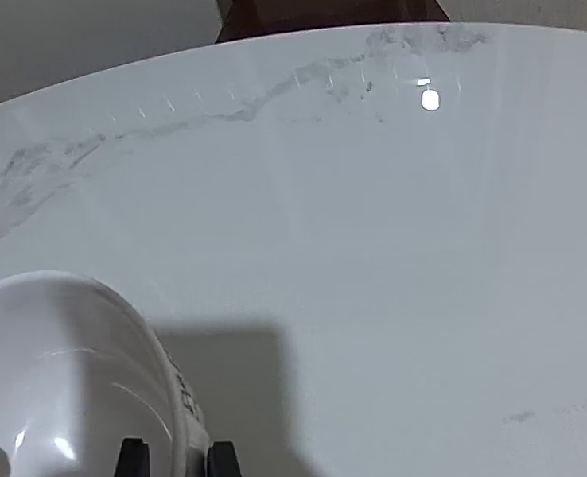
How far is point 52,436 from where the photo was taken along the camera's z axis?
0.154 meters

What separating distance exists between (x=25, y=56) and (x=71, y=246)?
3.055 ft

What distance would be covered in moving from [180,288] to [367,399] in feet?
0.424

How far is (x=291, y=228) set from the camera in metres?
0.300

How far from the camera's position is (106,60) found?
1.038 meters

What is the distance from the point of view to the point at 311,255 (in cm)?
28.6

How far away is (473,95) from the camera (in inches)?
13.74

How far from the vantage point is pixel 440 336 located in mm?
243

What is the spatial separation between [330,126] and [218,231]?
0.382 feet

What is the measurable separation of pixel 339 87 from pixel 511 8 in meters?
0.844

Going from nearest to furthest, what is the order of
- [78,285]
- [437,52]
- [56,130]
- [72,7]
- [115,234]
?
[78,285]
[115,234]
[437,52]
[56,130]
[72,7]

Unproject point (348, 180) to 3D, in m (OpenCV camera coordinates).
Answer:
(0.036, -0.038, 0.315)

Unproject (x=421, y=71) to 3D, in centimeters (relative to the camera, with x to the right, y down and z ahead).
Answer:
(10.8, -13.7, 37.5)

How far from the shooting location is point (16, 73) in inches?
40.42

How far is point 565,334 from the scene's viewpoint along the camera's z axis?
9.12 inches

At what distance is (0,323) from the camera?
0.143 m

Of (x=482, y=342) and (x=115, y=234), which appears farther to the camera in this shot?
(x=115, y=234)

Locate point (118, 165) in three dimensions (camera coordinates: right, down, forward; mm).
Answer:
(-135, -61, 368)

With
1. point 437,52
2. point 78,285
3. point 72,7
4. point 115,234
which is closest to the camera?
point 78,285

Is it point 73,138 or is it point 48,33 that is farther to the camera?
point 48,33

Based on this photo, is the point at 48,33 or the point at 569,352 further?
the point at 48,33

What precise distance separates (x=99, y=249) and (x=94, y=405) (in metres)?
0.180

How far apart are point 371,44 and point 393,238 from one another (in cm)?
21.1
